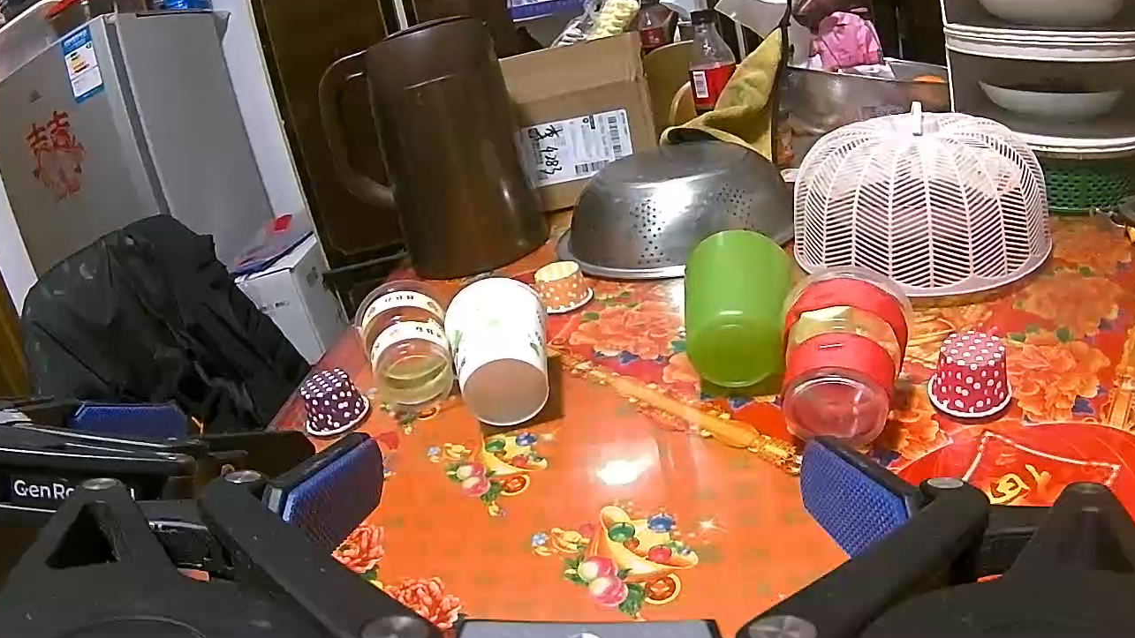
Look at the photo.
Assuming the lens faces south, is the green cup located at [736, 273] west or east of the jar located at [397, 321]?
west

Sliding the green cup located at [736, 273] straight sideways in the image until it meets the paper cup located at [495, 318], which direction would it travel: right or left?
left

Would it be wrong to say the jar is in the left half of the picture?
no

